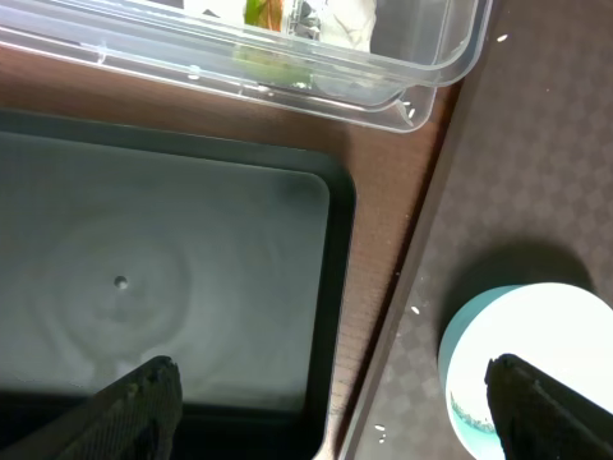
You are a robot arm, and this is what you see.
Where along the depth axis is the surface at column 483, row 59, counting from the camera in millimetres? Use a full sentence.
The scene depth at the surface at column 483, row 59 is 269 mm.
Camera-to-surface at column 353, row 318 range in millimetres? Use a full sentence.
The range from the camera to the surface at column 353, row 318 is 279 mm.
what is distance of the surface at column 14, row 231 to the camera
(Unit: millimetres) Use a full sentence.
Seen from the camera, the surface at column 14, row 231 lies at a depth of 261 mm.
Depth of the surface at column 104, row 30 from the viewer in millimetres? Use a full sentence.
The range from the camera to the surface at column 104, row 30 is 245 mm.
is the surface at column 187, row 104 closer than 600 mm to the camera
Yes
What is the direct line distance between the surface at column 104, row 30 and the surface at column 78, row 22 in millimetres? Use a full sentence.
The segment joining the surface at column 104, row 30 and the surface at column 78, row 22 has a length of 14 mm.
Depth estimate for the surface at column 96, row 336, please. (Unit: millimetres) Use a full sentence.
The distance between the camera and the surface at column 96, row 336 comes out to 268 mm.
Could you estimate how far the surface at column 78, row 22 is from the camera in millimetres? Use a full sentence.
The scene depth at the surface at column 78, row 22 is 243 mm.
